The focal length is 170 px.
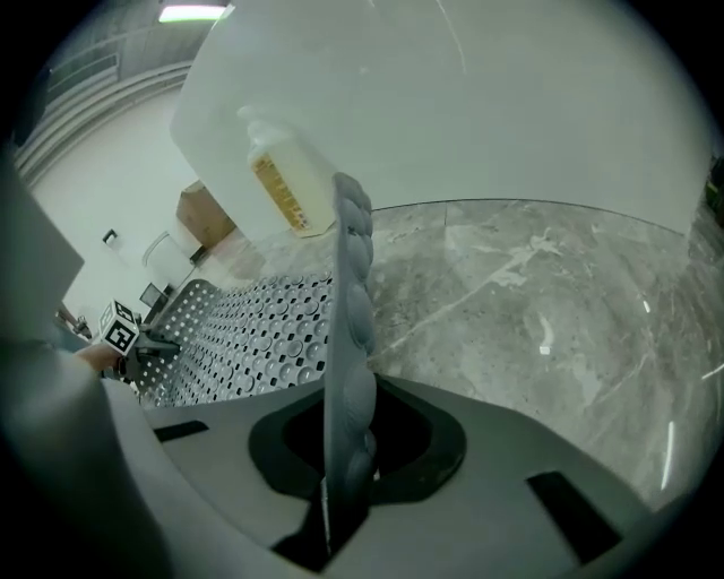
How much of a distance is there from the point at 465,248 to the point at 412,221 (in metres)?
0.108

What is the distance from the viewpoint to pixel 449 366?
0.117 metres

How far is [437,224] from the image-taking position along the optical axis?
9.19 inches

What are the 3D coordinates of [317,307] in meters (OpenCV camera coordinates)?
(-0.058, 0.022, 0.210)

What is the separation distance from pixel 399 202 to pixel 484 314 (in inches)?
10.32

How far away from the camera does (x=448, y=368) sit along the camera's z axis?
11.7 cm

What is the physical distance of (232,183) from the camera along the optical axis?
40.3 centimetres

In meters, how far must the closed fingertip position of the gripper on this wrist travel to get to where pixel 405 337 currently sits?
0.061

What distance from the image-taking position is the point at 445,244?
0.201 meters

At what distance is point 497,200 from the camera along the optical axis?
22.0cm

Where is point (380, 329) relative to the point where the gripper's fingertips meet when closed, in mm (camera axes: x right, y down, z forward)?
(23, -14, 55)

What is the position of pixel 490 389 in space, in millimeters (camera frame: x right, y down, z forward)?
(89, 71, 94)

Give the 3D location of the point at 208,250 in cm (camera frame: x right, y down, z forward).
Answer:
(-171.7, -43.3, 149.0)

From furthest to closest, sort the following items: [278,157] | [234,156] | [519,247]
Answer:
[234,156] > [278,157] > [519,247]

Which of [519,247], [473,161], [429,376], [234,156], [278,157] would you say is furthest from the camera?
[234,156]

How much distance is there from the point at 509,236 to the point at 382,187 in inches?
9.06

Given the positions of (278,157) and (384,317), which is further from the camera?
(278,157)

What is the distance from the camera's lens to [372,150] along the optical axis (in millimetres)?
245

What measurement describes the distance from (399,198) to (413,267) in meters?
0.179

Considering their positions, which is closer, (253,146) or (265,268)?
(253,146)

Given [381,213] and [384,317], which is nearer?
[384,317]

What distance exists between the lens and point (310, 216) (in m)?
0.325

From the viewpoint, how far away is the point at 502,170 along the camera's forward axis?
0.611ft

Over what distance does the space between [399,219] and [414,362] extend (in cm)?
23.3

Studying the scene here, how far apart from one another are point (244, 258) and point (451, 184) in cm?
62.4

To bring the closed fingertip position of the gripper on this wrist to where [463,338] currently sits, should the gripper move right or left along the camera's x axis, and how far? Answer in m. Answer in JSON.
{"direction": "right", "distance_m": 0.088}
